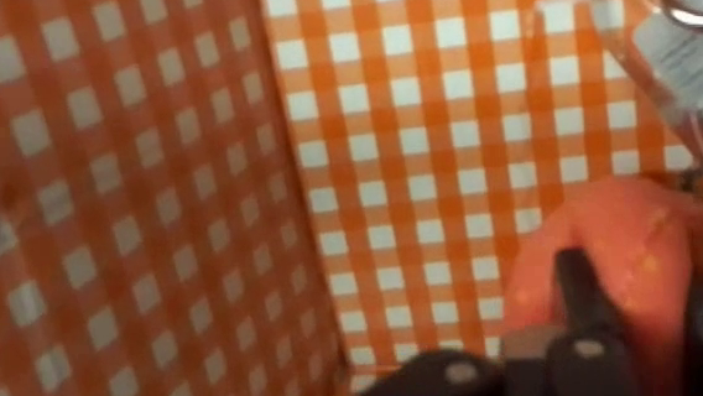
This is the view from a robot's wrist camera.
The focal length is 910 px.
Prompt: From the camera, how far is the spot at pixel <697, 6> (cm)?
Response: The camera is 16.2 centimeters from the spot at pixel <697, 6>.

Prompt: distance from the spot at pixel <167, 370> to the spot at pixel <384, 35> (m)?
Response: About 0.078 meters, straight-line.

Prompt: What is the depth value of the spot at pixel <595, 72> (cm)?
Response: 17.9 centimeters.

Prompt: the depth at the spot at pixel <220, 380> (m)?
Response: Looks like 0.173 meters.

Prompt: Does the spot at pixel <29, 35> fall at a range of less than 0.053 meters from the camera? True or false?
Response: False.

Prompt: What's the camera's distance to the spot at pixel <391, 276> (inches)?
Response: Somewhere near 8.3 inches.

